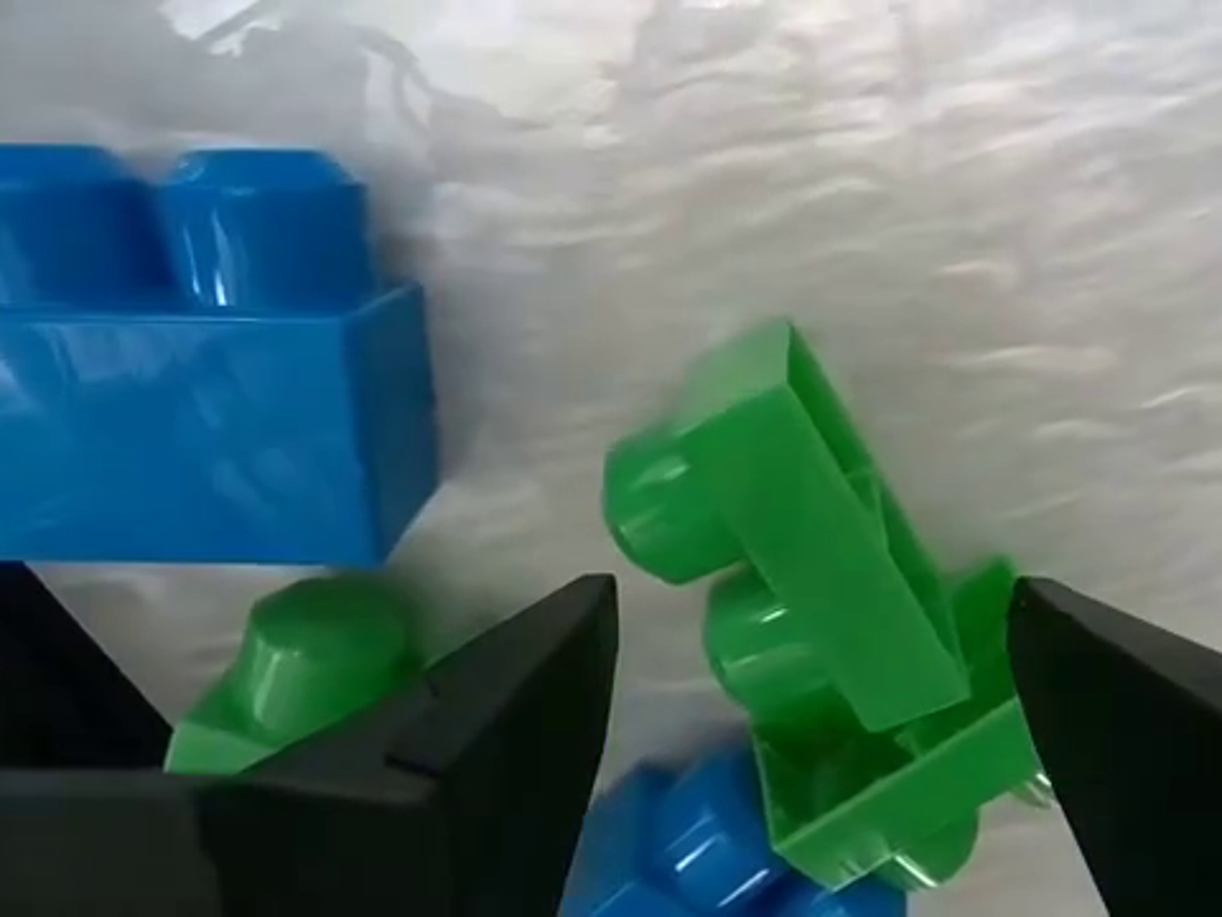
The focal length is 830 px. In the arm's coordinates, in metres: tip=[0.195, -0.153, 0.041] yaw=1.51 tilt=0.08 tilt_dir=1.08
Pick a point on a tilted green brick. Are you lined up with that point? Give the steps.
Tilted green brick: at (821, 599)
Where the gripper would land: (781, 584)
Offset right in the image ~ 0.006 m
Offset up in the image ~ -0.003 m
Image right, in the arm's axes = (cos(yaw), sin(yaw)) = (cos(1.51), sin(1.51)) = (0.061, 0.998)
Image up, in the arm's axes = (-sin(yaw), cos(yaw)) = (-0.998, 0.061)
Move = offset right * image right + offset up * image up = 0.006 * (0.061, 0.998) + (-0.003) * (-0.998, 0.061) = (0.003, 0.006) m
Goal = tip + move = (0.195, -0.153) + (0.003, 0.006) = (0.198, -0.147) m
Length of the move = sqrt(0.003**2 + 0.006**2) = 0.007 m
Lined up (within 0.02 m)? 0.007 < 0.02, so yes
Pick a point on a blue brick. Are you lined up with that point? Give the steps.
Blue brick: at (166, 360)
Where the gripper would land: (781, 584)
Offset right in the image ~ -0.078 m
Offset up in the image ~ 0.033 m
Image right, in the arm's axes = (cos(yaw), sin(yaw)) = (cos(1.51), sin(1.51)) = (0.061, 0.998)
Image up, in the arm's axes = (-sin(yaw), cos(yaw)) = (-0.998, 0.061)
Move = offset right * image right + offset up * image up = -0.078 * (0.061, 0.998) + 0.033 * (-0.998, 0.061) = (-0.038, -0.076) m
Goal = tip + move = (0.195, -0.153) + (-0.038, -0.076) = (0.157, -0.229) m
Length of the move = sqrt((-0.038)**2 + (-0.076)**2) = 0.085 m
Lined up (within 0.02 m)? 0.085 >= 0.02, so no
